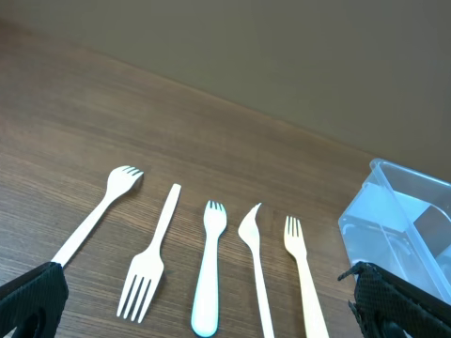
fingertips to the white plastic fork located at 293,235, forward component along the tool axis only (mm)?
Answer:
About 218 mm.
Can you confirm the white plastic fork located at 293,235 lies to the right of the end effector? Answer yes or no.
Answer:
Yes
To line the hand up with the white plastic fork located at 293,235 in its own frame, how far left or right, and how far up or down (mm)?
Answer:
96 mm to the right / 155 mm down.
